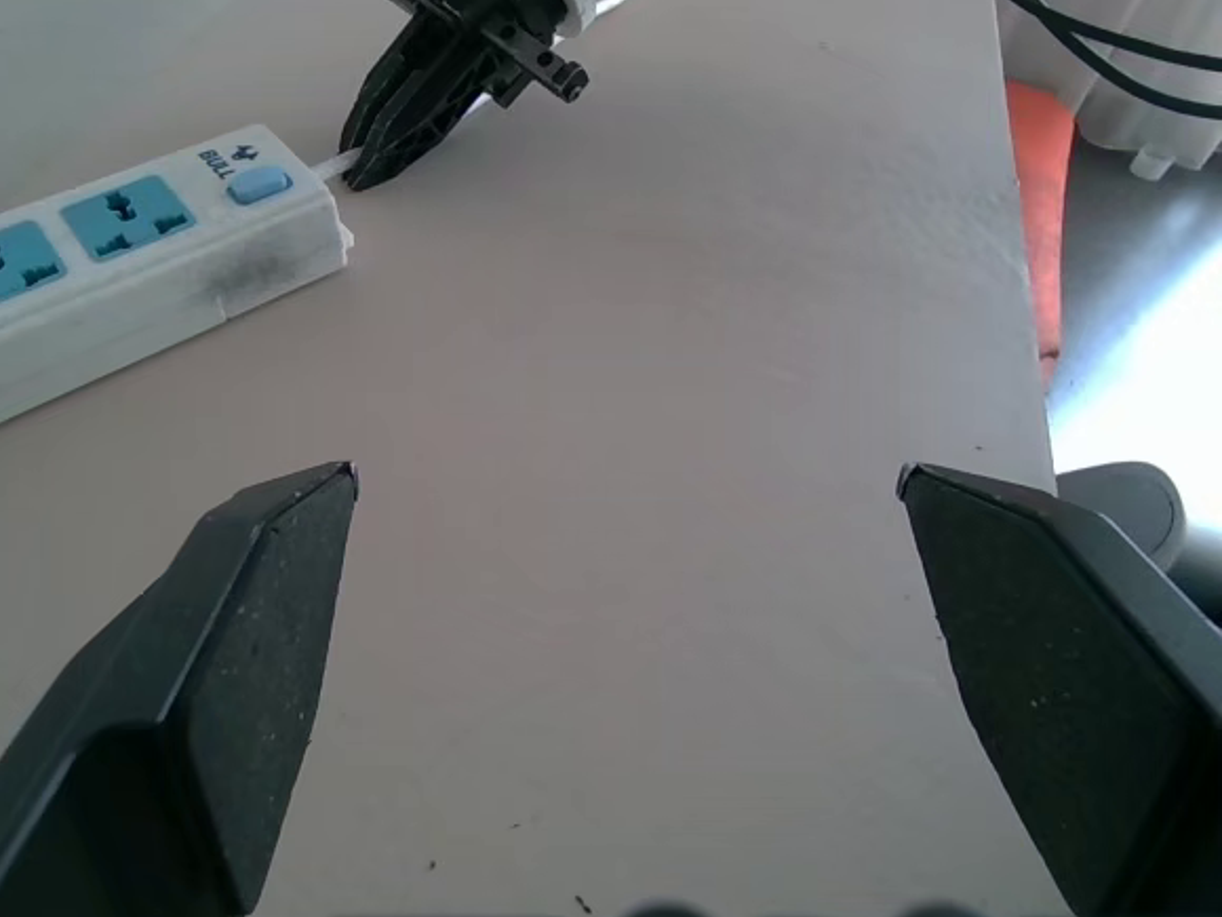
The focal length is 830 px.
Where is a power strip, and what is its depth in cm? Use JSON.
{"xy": [15, 308], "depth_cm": 25.1}
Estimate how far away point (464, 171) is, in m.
0.359
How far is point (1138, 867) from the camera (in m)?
0.063
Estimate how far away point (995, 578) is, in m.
0.083
